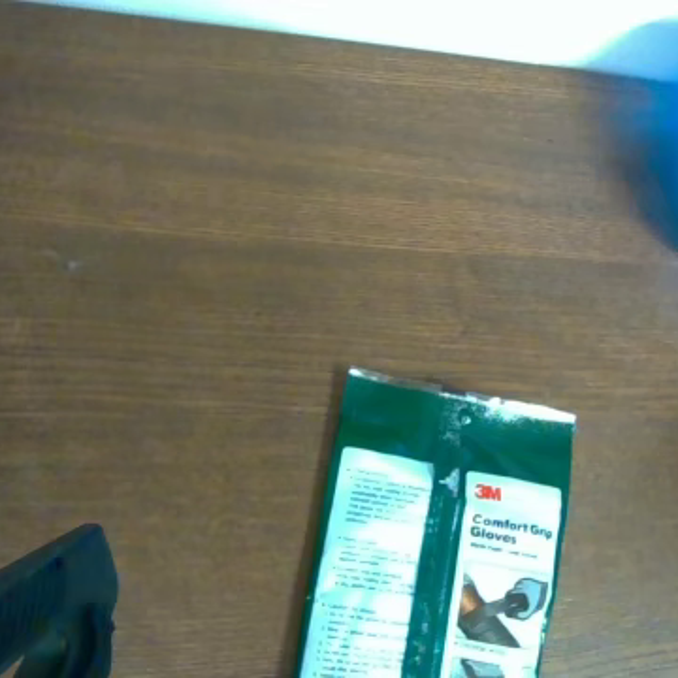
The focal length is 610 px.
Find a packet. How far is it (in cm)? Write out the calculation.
Pixel: (445, 507)
Edge pixels: (320, 521), (557, 564)
Size in pixels = sqrt((557 - 320)**2 + (564 - 521)**2) = 241 px
Real size ~ 13.5 cm
Depth = focal length * real size / size in pixels = 610 * 13.5 / 241 = 34.2 cm
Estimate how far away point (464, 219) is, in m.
0.394
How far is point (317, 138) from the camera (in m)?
0.388
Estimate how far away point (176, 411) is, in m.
0.330
